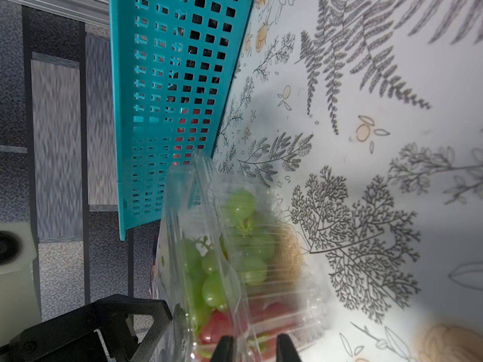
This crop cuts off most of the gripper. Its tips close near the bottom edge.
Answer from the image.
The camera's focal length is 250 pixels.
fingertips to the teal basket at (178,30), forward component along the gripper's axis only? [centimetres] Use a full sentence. For the fingertips to be even with the teal basket at (178,30), the arm must advance 17.4 cm.
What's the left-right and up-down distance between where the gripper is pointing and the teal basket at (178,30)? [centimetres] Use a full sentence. Relative to where the gripper currently aims, the teal basket at (178,30) lies 6.0 cm to the left and 11.9 cm up.
